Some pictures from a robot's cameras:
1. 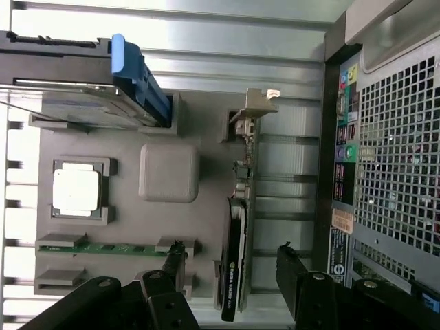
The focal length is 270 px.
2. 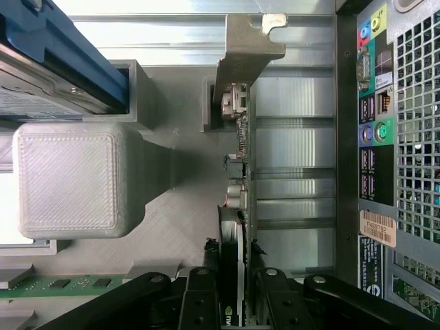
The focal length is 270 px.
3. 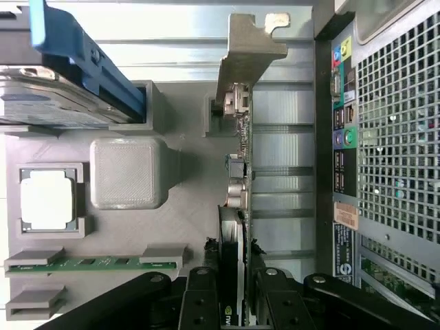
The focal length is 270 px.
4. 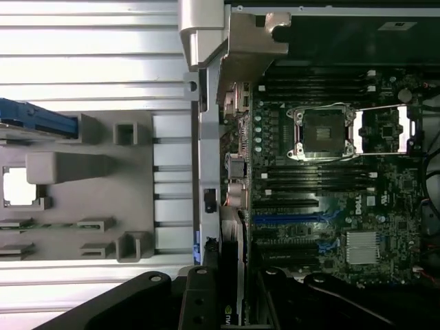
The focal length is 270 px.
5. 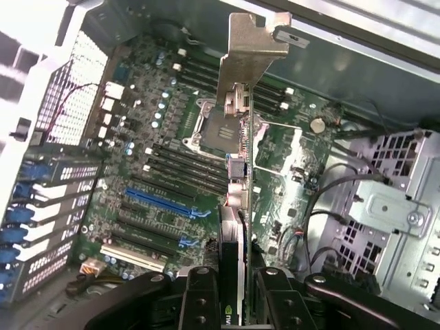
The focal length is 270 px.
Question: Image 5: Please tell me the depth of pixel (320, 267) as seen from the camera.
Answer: 36.0 cm

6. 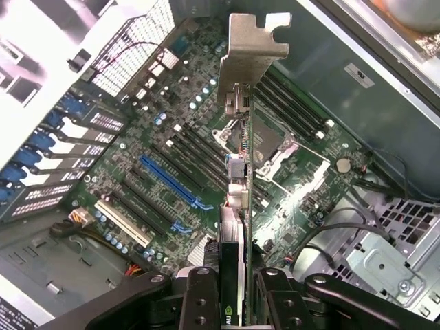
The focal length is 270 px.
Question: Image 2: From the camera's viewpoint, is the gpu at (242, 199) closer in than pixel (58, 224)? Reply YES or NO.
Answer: NO

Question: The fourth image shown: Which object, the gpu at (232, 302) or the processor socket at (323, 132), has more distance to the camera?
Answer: the processor socket

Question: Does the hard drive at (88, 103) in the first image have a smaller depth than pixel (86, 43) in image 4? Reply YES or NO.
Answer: YES

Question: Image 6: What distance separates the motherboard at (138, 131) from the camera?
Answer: 36.1 cm

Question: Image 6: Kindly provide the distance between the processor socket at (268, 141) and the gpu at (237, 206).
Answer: 22.9 cm

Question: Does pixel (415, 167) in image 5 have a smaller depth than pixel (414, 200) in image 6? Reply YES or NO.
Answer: YES

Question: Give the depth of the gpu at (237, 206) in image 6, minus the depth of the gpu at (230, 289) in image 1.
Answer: -5.5 cm

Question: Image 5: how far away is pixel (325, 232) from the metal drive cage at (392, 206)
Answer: 11.5 cm

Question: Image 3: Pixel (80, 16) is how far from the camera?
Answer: 24.6 cm

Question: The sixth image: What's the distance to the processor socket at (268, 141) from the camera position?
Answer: 36.2 cm

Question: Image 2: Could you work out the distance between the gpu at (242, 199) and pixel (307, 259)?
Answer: 11.2 cm

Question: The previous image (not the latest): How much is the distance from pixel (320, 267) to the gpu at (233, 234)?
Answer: 28.2 cm

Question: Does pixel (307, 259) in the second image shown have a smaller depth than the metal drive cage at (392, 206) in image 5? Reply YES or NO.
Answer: YES

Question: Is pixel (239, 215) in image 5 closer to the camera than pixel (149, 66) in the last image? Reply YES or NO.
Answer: YES

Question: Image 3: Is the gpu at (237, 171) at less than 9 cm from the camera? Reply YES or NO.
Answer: NO

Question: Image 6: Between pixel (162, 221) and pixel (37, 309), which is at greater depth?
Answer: pixel (162, 221)

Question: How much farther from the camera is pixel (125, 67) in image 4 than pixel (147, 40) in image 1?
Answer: 10.7 cm

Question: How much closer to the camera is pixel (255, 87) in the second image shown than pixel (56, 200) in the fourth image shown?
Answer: 16.8 cm

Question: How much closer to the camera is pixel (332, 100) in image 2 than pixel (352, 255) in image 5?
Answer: 13.9 cm

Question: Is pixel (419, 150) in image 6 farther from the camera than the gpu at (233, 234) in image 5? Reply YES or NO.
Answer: YES

